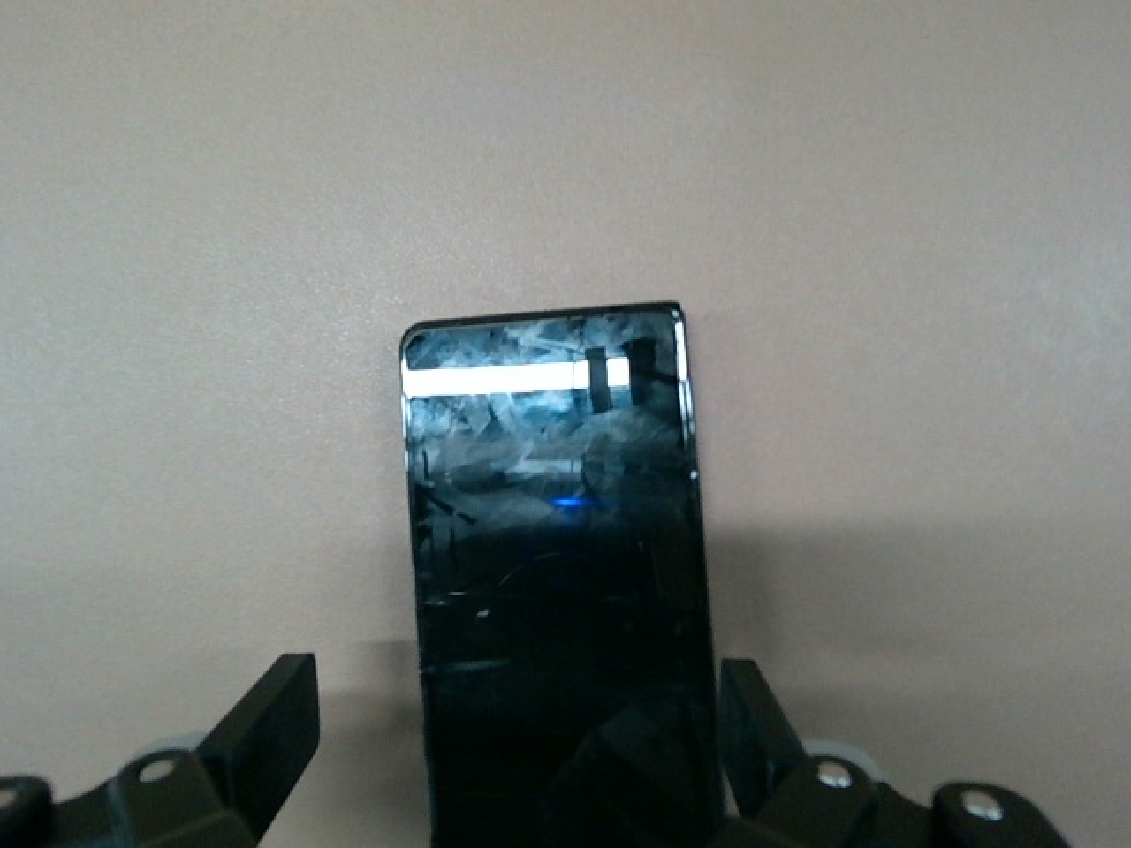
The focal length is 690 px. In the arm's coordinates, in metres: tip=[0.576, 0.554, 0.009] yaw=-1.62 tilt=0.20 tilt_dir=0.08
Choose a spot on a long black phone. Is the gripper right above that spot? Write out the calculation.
Long black phone: at (555, 583)
Spot straight below the gripper: (526, 669)
Offset right in the image ~ 0.007 m
Offset up in the image ~ 0.021 m
Image right, in the arm's axes = (cos(yaw), sin(yaw)) = (cos(-1.62), sin(-1.62)) = (-0.049, -0.999)
Image up, in the arm's axes = (-sin(yaw), cos(yaw)) = (0.999, -0.049)
Move = offset right * image right + offset up * image up = 0.007 * (-0.049, -0.999) + 0.021 * (0.999, -0.049) = (0.021, -0.008) m
Target = tip + move = (0.576, 0.554) + (0.021, -0.008) = (0.597, 0.546) m
Length of the move = sqrt(0.021**2 + (-0.008)**2) = 0.022 m
Lined up (within 0.02 m)? 0.022 >= 0.02, so no
